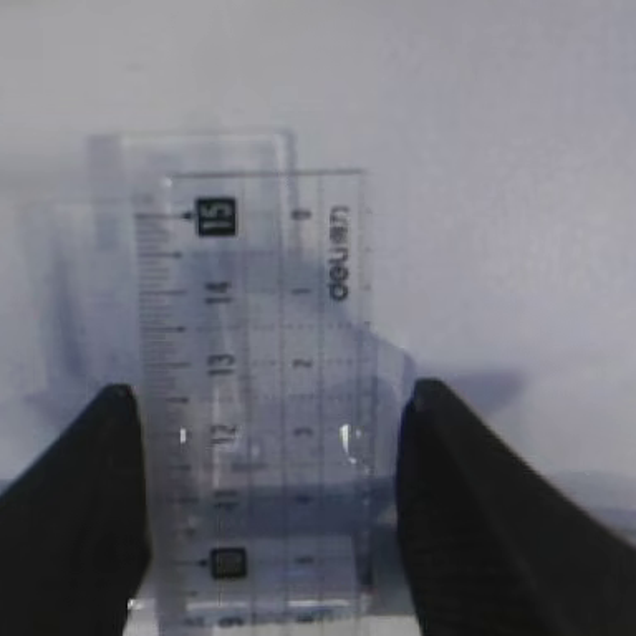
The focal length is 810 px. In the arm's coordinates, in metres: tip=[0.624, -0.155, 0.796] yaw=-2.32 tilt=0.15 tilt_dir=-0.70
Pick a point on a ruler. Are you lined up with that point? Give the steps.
Ruler: at (255, 332)
Where the gripper would land: (267, 405)
Gap right in the picture ≈ -0.001 m
Gap up in the picture ≈ 0.016 m
Picture right, in the arm's axes = (cos(yaw), sin(yaw)) = (cos(-2.32), sin(-2.32)) = (-0.681, -0.732)
Picture up, in the arm's axes = (-sin(yaw), cos(yaw)) = (0.732, -0.681)
Move = gap right · picture right + gap up · picture up = -0.001 · (-0.681, -0.732) + 0.016 · (0.732, -0.681) = (0.012, -0.010) m
Goal = tip + move = (0.624, -0.155) + (0.012, -0.010) = (0.636, -0.165) m
Length of the move = √(0.012² + (-0.010)²) = 0.016 m
Lined up (within 0.02 m)? 0.016 < 0.02, so yes
